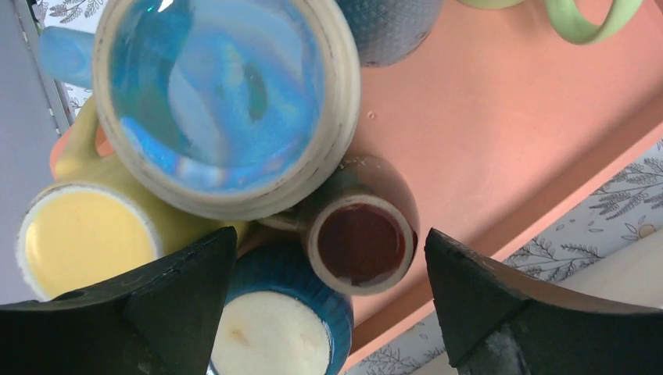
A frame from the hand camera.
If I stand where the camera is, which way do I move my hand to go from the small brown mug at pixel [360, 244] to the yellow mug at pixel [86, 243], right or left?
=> Left.
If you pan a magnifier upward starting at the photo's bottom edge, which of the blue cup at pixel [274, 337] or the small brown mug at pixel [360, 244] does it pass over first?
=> The blue cup.
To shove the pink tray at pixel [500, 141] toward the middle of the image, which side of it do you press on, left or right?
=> Right.
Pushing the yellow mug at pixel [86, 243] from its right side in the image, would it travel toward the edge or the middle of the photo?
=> The edge.
